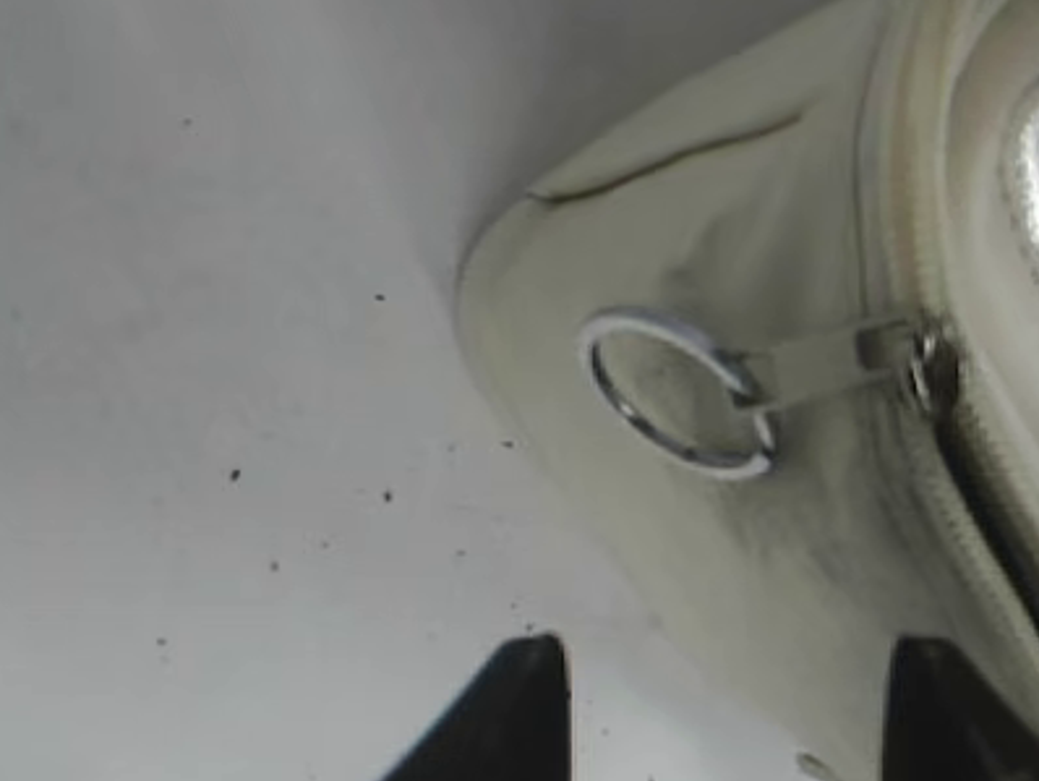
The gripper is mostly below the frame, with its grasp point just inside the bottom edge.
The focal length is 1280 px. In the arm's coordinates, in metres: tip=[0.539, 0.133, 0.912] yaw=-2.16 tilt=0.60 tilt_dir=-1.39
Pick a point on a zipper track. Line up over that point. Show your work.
Zipper track: at (975, 471)
Where the gripper would land: (382, 589)
Gap right in the picture: about 0.035 m
Gap up in the picture: about 0.026 m
Picture right, in the arm's axes = (cos(yaw), sin(yaw)) = (cos(-2.16), sin(-2.16)) = (-0.556, -0.831)
Picture up, in the arm's axes = (-sin(yaw), cos(yaw)) = (0.831, -0.556)
Move = gap right * picture right + gap up * picture up = 0.035 * (-0.556, -0.831) + 0.026 * (0.831, -0.556) = (0.002, -0.044) m
Target = tip + move = (0.539, 0.133) + (0.002, -0.044) = (0.541, 0.089) m
Length of the move = sqrt(0.002^2 + (-0.044)^2) = 0.044 m
Lined up already (within 0.02 m)? 0.044 >= 0.02, so no
